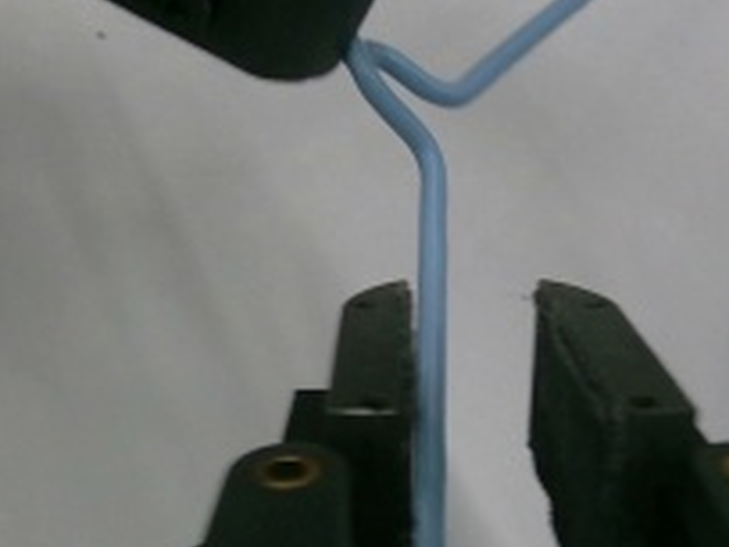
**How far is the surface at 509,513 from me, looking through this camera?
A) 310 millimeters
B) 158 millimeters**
B)

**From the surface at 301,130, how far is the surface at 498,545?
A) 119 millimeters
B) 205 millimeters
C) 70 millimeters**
A)

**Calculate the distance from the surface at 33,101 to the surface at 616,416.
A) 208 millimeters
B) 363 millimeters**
A)

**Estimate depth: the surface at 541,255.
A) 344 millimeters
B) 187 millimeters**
B)

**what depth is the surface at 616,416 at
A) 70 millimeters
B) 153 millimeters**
A)

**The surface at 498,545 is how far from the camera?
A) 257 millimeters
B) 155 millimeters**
B)

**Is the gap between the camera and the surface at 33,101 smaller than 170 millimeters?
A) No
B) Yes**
A)

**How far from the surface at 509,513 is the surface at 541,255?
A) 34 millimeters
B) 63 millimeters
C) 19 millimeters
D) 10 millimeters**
B)

